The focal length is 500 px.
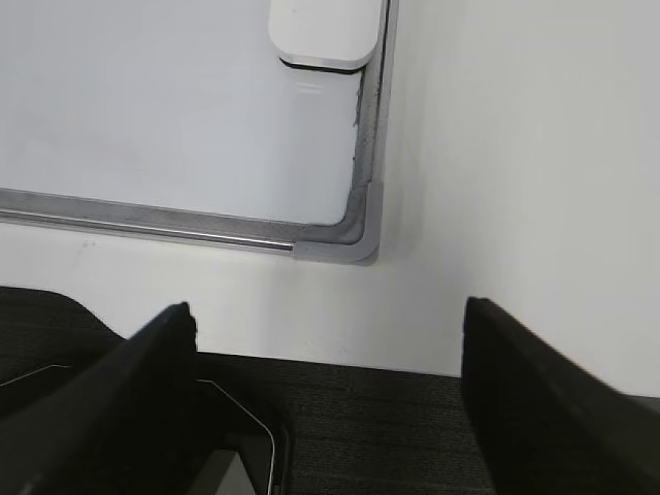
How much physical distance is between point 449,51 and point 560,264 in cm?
14.7

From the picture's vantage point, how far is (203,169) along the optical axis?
291 millimetres

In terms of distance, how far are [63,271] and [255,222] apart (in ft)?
0.366

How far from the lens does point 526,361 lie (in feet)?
0.288

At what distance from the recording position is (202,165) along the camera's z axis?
291 millimetres

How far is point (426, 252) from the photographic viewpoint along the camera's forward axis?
294 millimetres

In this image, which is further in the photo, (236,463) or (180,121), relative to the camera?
(236,463)

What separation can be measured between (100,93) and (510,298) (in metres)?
0.266

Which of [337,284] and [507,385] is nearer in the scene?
[507,385]

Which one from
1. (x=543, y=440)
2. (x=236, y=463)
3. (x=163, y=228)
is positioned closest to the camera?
(x=543, y=440)

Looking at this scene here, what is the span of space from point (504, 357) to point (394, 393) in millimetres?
916

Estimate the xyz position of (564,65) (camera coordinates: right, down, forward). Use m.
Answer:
(0.145, -0.102, 0.319)

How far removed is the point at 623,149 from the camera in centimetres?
30.9

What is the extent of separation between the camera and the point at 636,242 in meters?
0.297

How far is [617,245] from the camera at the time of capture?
0.974 ft

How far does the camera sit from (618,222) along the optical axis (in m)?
0.300

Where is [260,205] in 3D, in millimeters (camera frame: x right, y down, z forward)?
(-41, -13, 287)

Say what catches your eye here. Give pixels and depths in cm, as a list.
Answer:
- eraser (322, 31): 28.2 cm
